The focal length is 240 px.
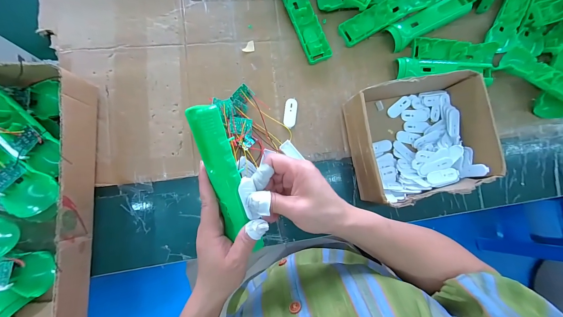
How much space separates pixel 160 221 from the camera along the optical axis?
14.55 inches

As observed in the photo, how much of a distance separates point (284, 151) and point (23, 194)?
342mm

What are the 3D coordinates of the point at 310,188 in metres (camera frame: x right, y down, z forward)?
(0.028, 0.030, 0.232)

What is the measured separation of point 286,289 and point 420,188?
263 mm

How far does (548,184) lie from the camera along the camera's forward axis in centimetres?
44.6

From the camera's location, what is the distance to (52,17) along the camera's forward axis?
0.393 meters

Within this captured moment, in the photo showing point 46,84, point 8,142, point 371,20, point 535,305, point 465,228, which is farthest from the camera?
point 465,228

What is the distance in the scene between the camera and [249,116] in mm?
383

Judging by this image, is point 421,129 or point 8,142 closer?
point 8,142

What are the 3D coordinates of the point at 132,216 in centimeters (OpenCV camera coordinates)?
(-23.0, 8.9, 36.4)

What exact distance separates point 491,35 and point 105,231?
0.748 meters

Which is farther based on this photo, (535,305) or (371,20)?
(371,20)

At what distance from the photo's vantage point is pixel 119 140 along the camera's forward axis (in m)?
0.372

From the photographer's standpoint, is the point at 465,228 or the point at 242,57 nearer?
the point at 242,57

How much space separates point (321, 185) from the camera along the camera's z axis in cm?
23.8

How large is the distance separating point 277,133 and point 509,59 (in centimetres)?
44.5

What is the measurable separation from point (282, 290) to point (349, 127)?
26.3cm

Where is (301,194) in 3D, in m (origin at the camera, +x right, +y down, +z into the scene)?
(0.020, 0.036, 0.237)

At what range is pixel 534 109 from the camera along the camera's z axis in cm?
44.2

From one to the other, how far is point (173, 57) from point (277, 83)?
0.583 feet

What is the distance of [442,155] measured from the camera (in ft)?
1.270

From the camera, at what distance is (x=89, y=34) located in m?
0.393

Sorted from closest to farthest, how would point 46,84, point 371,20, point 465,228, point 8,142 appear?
point 8,142, point 46,84, point 371,20, point 465,228
